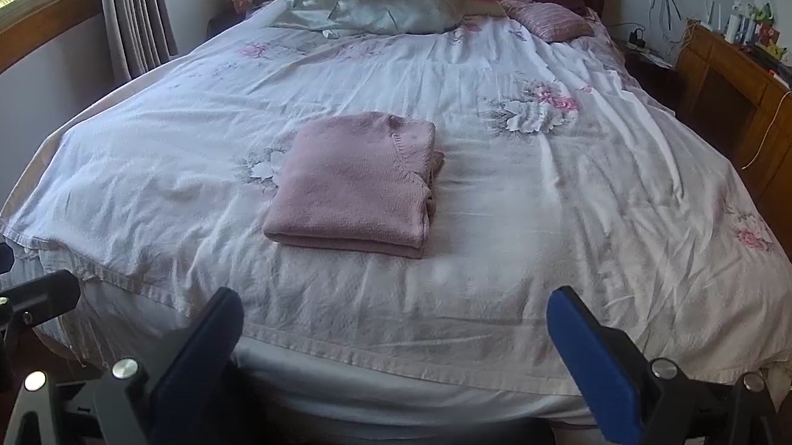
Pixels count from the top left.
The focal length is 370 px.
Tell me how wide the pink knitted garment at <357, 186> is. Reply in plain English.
For the pink knitted garment at <357, 186>, the width is 22.5 centimeters.
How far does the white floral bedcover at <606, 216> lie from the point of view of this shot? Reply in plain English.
From the viewpoint of this photo, the white floral bedcover at <606, 216> is 52.4 centimeters away.
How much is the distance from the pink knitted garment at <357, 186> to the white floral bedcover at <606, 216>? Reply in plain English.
The vector from the pink knitted garment at <357, 186> to the white floral bedcover at <606, 216> has a length of 38.9 centimeters.
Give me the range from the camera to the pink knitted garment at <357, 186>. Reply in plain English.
The depth of the pink knitted garment at <357, 186> is 50.4 centimeters.
